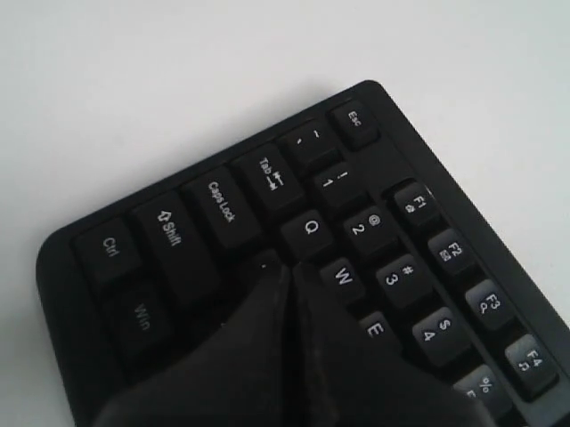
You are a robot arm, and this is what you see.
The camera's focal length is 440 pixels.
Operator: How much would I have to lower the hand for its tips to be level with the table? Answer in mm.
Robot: 36
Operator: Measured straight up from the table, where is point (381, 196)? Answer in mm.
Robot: 20
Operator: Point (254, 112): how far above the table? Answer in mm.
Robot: 0
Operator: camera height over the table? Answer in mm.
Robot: 159
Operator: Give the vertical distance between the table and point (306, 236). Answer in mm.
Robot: 22
